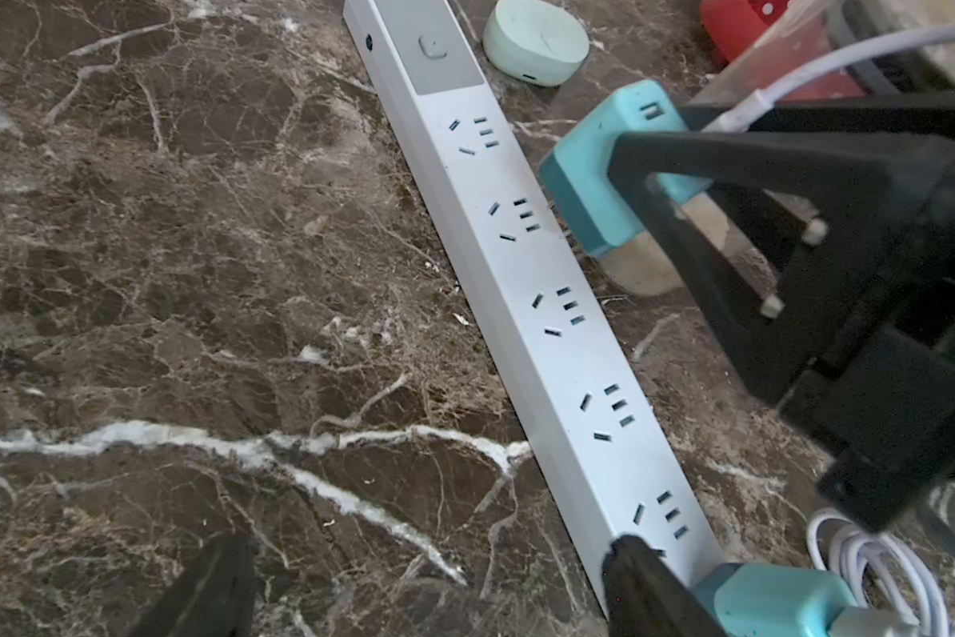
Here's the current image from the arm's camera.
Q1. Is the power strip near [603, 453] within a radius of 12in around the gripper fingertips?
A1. yep

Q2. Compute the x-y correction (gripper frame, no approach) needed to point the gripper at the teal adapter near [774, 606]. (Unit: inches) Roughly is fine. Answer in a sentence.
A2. To line the gripper up with the teal adapter near [774, 606] in its own frame, it should move 4in right and 3in down.

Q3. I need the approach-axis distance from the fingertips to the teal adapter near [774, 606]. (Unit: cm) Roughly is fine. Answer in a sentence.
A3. In the pointing direction, the distance still to close between the jaws and the teal adapter near [774, 606] is 4cm.

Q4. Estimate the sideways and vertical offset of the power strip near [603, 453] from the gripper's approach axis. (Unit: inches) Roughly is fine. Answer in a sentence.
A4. To line the gripper up with the power strip near [603, 453] in its own frame, it should move 3in right and 3in down.

